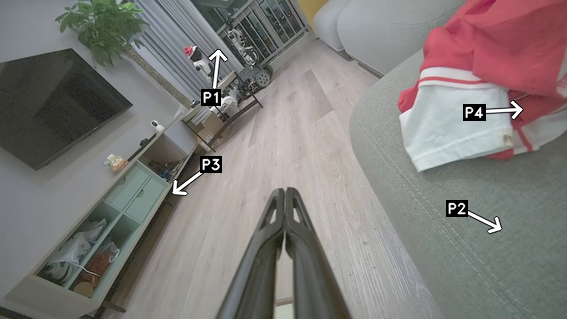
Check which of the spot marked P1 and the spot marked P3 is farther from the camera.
The spot marked P1
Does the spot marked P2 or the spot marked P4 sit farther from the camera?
The spot marked P4
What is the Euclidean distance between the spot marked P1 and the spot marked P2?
3.90 m
